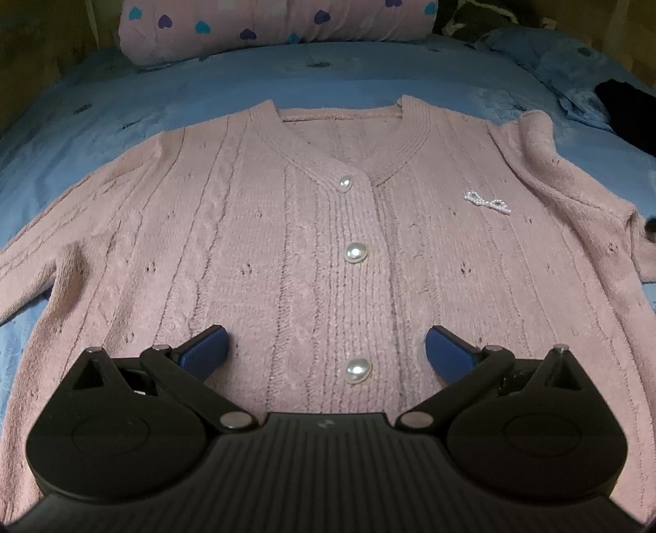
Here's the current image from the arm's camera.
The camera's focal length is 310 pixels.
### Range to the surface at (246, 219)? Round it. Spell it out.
Twenty-one centimetres.

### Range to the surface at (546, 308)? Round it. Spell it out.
Fifteen centimetres.

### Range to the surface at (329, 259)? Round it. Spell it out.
Eighteen centimetres.

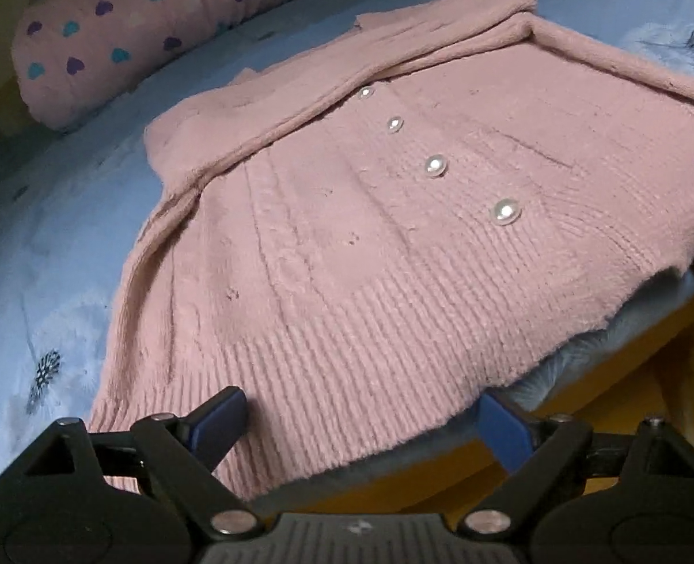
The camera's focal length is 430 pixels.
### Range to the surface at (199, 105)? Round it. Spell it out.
Thirty-eight centimetres.

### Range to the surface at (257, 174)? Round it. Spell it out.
Thirty centimetres.

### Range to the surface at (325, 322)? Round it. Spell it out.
Seventeen centimetres.

